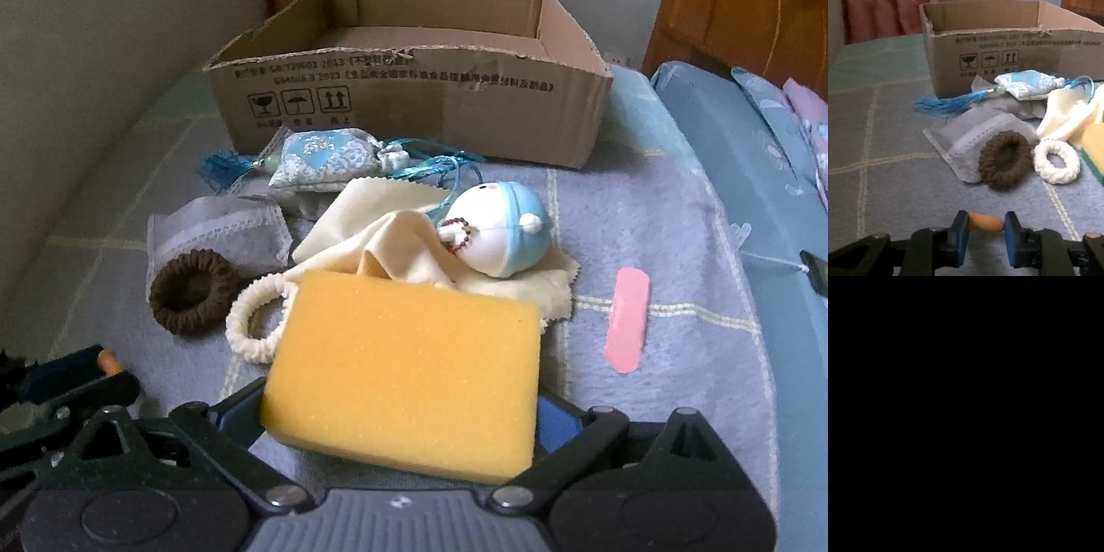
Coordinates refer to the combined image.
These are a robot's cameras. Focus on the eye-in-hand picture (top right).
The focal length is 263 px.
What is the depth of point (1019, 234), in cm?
10.9
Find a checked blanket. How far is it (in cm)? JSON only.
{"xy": [849, 137], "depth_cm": 24.1}
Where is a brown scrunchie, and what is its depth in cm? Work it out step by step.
Pixel: (1005, 160)
Opposite edges: (986, 142), (1023, 179)
Apparent span = √((1023 − 986)² + (179 − 142)²) = 52 px
Actual span ≈ 4.1 cm
Depth = focal length × actual span ÷ apparent span = 263 × 4.1 ÷ 52 = 20.7 cm
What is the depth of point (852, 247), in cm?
8.0
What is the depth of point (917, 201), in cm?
18.9
